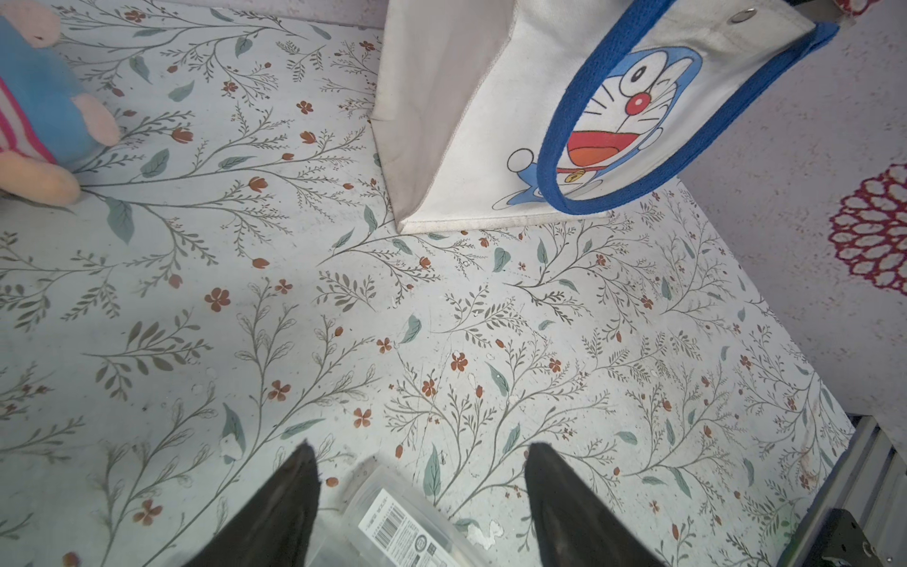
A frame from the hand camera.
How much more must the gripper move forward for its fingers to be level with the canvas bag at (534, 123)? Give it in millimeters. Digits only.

188

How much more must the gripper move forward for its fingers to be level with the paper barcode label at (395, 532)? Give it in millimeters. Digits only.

50

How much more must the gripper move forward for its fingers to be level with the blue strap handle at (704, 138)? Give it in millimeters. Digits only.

228

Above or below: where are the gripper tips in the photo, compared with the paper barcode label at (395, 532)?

above

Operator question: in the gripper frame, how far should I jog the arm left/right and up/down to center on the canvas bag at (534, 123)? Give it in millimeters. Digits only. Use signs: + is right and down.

73, -79

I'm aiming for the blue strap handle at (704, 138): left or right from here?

right

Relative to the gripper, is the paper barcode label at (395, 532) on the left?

yep

